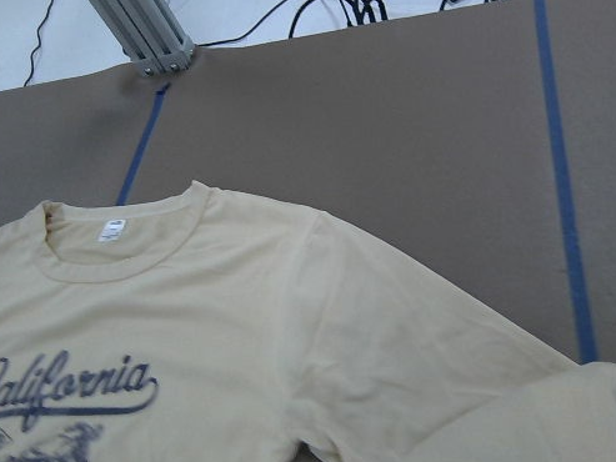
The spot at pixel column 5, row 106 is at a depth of 73.8cm.
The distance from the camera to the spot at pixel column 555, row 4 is 52.2cm.
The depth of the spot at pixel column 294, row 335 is 42.4cm.
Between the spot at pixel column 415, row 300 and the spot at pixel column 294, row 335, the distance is 9.2cm.
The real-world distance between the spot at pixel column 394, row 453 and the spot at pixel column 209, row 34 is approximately 71.2cm.
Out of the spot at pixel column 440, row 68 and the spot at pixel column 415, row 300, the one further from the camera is the spot at pixel column 440, row 68.
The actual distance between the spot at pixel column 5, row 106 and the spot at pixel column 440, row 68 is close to 54.1cm.
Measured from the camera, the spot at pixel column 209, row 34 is 88.1cm away.
